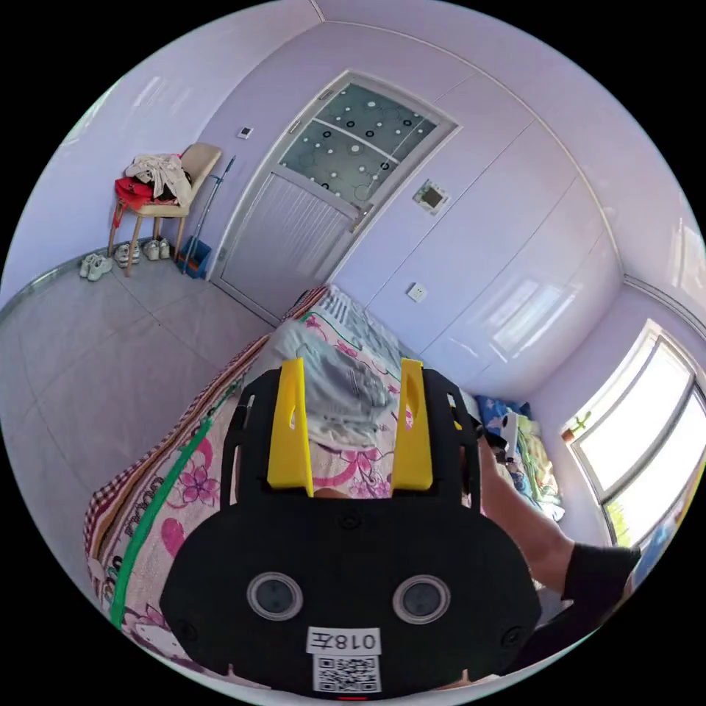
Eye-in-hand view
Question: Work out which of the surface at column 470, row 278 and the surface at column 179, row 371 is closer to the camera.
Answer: surface at column 179, row 371

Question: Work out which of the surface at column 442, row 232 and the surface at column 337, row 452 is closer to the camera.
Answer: surface at column 337, row 452

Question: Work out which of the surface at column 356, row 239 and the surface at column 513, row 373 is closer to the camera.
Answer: surface at column 356, row 239

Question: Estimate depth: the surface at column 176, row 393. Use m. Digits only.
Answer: 1.03

